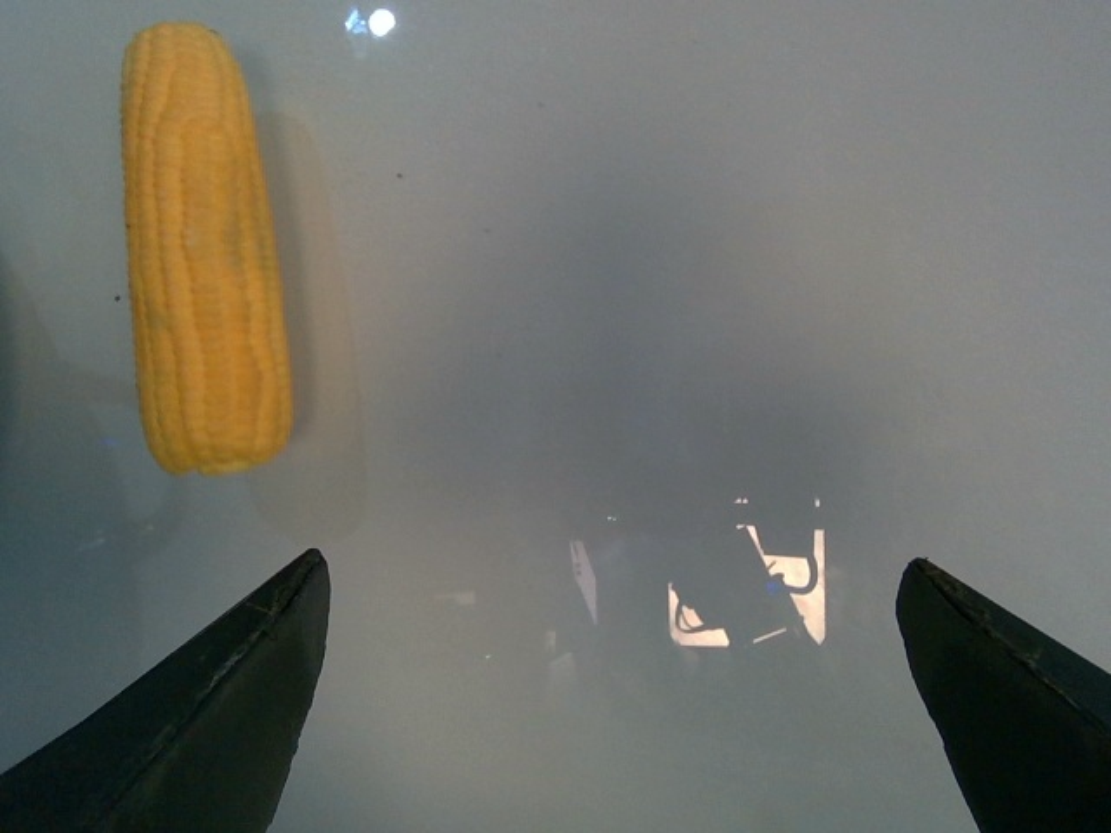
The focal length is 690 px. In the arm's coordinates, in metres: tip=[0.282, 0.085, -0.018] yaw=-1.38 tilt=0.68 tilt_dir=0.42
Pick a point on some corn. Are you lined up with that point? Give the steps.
Corn: pixel (205, 243)
Spot straight below the gripper: (651, 542)
Error right in the image ≈ -0.143 m
Error up in the image ≈ 0.097 m
Image right, in the arm's axes = (cos(yaw), sin(yaw)) = (cos(-1.38), sin(-1.38)) = (0.190, -0.982)
Image up, in the arm's axes = (-sin(yaw), cos(yaw)) = (0.982, 0.190)
Move = error right × image right + error up × image up = -0.143 × (0.190, -0.982) + 0.097 × (0.982, 0.190) = (0.068, 0.159) m
Target = tip + move = (0.282, 0.085) + (0.068, 0.159) = (0.350, 0.244) m
Length of the move = √(0.068² + 0.159²) = 0.173 m
Lined up (within 0.02 m)? 0.173 ≥ 0.02, so no
